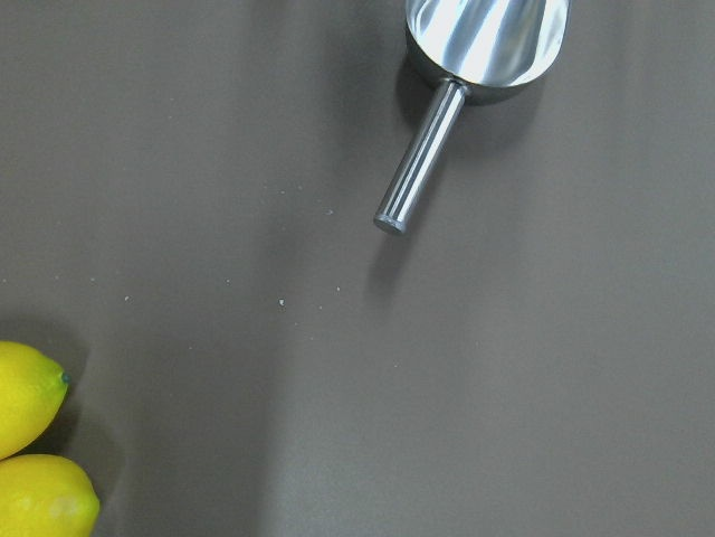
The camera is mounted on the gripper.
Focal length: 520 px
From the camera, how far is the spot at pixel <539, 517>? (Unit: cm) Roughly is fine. 33 centimeters
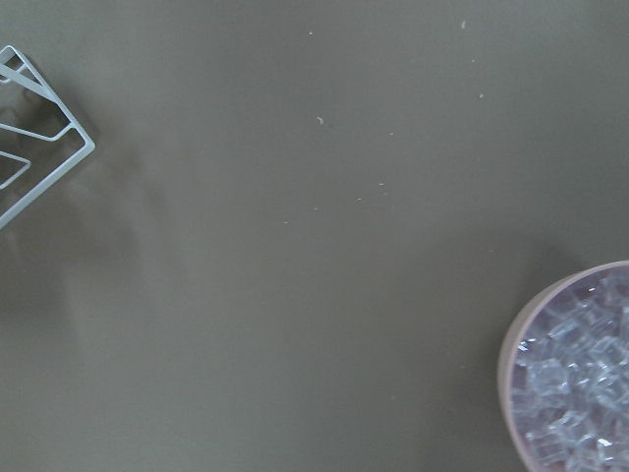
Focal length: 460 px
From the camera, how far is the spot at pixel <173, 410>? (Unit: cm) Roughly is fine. 44 centimeters
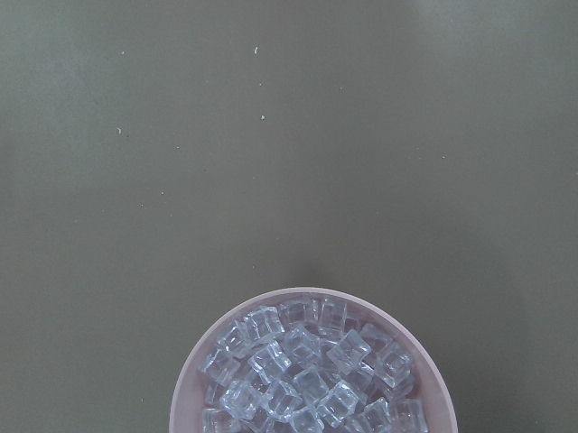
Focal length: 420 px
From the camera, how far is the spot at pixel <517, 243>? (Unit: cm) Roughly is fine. 37 centimeters
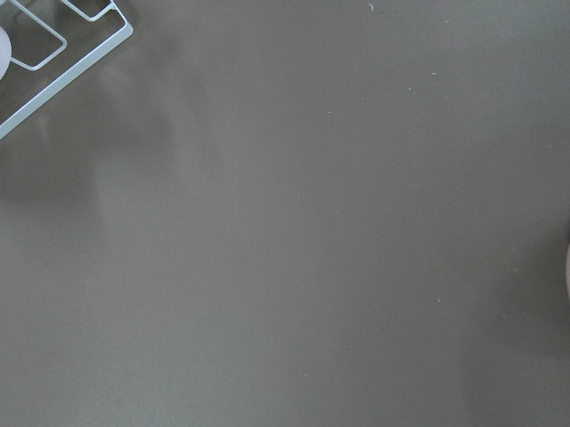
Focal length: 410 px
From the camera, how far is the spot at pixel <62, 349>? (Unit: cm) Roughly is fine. 38 centimeters
